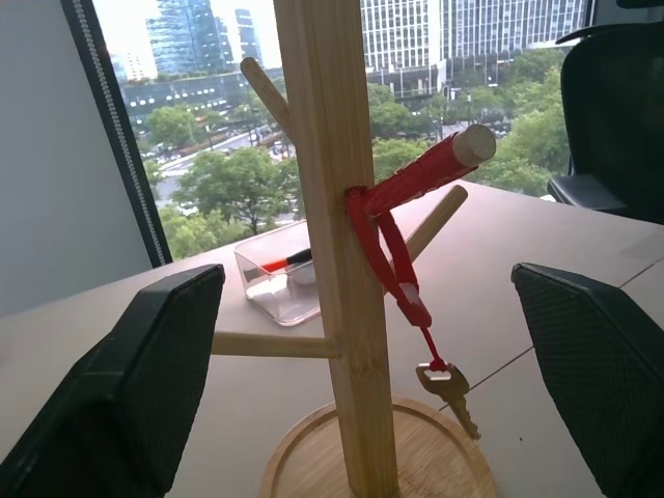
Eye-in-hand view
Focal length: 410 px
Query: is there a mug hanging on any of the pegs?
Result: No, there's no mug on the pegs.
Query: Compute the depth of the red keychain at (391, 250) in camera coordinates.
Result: about 14.5 cm
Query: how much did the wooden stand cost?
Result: can't tell from a photo
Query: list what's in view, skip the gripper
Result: wooden peg stand, red lanyard with key, clear tray, table, black chair, window
